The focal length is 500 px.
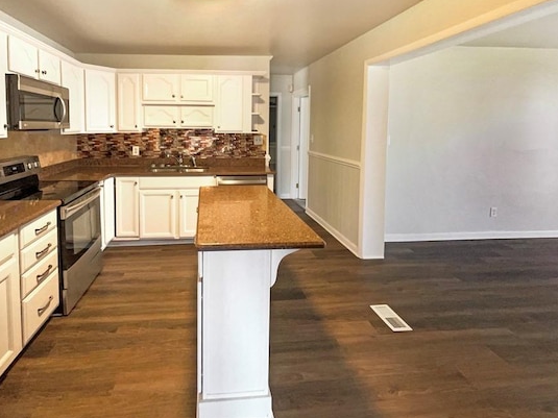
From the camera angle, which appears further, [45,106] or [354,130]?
[354,130]

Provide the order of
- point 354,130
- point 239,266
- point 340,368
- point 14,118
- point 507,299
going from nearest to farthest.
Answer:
point 239,266 < point 340,368 < point 14,118 < point 507,299 < point 354,130

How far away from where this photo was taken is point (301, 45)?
555 cm

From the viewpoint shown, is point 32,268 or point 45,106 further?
point 45,106

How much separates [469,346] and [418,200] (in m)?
3.03

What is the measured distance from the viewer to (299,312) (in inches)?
142

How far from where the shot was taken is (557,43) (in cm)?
548

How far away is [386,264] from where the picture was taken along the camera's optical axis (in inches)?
193

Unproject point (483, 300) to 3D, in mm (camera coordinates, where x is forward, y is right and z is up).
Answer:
(3870, 1604, -720)

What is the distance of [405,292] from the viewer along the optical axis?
406 centimetres

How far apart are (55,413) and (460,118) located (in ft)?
16.8

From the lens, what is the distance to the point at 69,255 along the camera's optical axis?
11.8 feet

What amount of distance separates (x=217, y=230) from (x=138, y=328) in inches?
55.2

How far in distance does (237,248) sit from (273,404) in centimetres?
89

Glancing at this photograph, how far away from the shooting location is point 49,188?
4.00m

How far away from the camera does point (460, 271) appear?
15.3 ft

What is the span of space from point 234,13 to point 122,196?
2.41 m

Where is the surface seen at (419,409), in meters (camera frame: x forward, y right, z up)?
(2.37, 0.67, -0.96)

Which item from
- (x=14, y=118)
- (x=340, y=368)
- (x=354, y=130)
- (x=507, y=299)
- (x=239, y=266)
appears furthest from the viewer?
(x=354, y=130)

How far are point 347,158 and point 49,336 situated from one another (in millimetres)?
3524

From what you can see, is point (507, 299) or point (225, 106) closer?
point (507, 299)

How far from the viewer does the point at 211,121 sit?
578 centimetres

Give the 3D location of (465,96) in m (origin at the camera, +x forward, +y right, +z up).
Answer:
(5.79, 2.19, 1.32)
